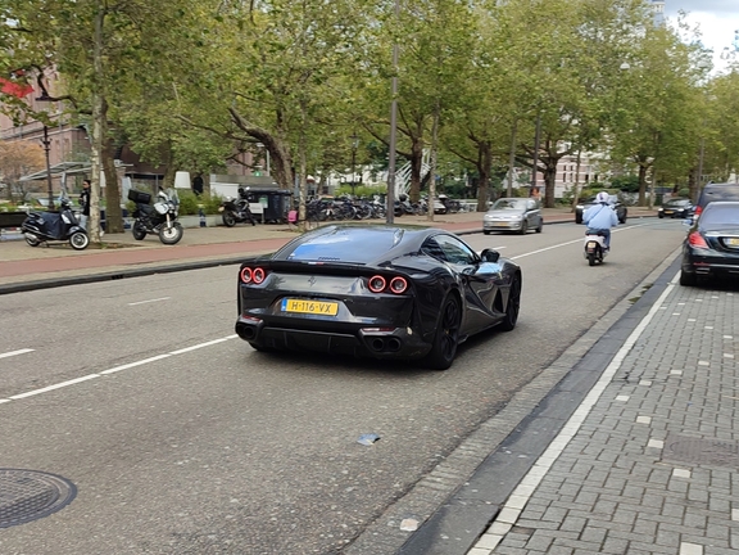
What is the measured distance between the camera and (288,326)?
6810mm

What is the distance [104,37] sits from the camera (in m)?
20.6

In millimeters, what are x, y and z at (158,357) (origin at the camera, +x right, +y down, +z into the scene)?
(-2068, 786, 7472)

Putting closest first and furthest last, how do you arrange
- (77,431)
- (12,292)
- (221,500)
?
(221,500) → (77,431) → (12,292)

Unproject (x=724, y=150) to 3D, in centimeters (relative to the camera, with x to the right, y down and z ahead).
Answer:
(3203, -1141, 6876)

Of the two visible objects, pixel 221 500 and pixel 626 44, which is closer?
pixel 221 500

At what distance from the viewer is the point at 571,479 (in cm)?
432

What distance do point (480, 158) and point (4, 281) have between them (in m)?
41.6

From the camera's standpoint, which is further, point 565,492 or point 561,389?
point 561,389

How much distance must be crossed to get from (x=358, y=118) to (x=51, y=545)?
123 feet

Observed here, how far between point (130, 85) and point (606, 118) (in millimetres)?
33743

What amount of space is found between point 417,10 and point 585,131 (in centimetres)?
1954

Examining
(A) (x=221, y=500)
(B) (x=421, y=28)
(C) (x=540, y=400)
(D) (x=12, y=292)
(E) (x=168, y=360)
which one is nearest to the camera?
(A) (x=221, y=500)

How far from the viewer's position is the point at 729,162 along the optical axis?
71.1 m

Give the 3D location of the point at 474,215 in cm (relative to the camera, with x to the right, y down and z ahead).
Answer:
(692, -412, 5043)

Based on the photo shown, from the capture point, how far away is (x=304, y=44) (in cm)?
2574

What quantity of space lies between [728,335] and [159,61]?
56.9 ft

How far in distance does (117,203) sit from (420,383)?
21.6m

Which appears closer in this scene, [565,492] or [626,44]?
[565,492]

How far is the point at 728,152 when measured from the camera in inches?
2714

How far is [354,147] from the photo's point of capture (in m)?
50.6

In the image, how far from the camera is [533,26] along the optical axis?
45.7 meters

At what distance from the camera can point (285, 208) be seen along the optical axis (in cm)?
3523
